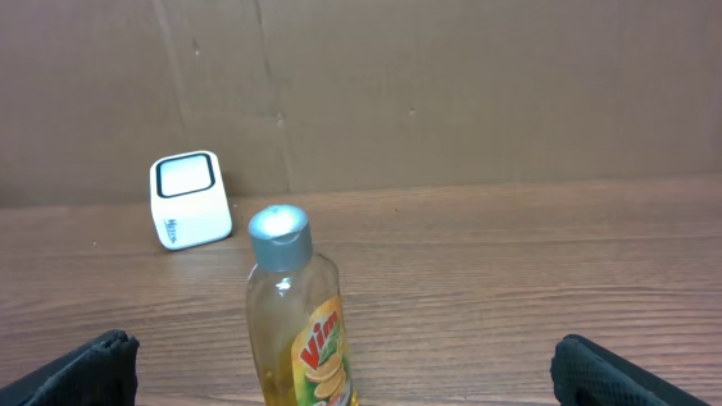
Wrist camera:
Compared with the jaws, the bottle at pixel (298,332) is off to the left.
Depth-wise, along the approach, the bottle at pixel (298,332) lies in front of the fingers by 10 cm.
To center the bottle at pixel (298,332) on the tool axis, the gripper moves 3 cm to the left and 8 cm down.
